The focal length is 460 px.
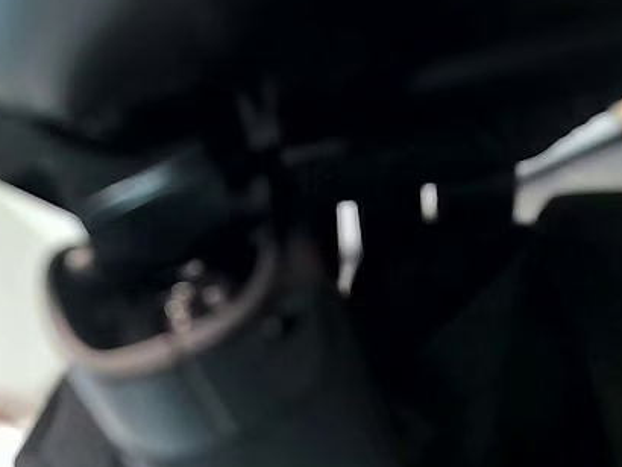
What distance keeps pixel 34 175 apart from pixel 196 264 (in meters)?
0.037

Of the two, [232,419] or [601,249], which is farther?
[601,249]

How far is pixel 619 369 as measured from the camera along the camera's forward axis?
0.079 m

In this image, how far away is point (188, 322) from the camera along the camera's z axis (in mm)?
56

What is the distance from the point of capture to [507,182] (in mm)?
88

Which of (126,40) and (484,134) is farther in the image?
(484,134)

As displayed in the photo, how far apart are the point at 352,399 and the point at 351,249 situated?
3.3 cm

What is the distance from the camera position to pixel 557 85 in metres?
0.071

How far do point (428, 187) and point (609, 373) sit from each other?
1.71 inches

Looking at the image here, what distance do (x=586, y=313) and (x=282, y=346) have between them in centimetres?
5.9

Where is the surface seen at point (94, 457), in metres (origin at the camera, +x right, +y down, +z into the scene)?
(-0.044, 0.045, 0.084)

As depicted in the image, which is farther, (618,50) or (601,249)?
(601,249)

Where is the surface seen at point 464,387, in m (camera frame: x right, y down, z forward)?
(0.032, 0.032, 0.095)

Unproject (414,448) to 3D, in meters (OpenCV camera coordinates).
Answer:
(0.019, 0.039, 0.082)

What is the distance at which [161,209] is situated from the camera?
58mm

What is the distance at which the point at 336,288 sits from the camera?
0.065 meters

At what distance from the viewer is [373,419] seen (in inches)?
2.77

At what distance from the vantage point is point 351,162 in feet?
0.238

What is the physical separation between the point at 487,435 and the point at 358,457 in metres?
0.039

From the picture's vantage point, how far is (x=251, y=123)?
2.51 inches

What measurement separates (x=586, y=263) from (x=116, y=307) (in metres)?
0.084
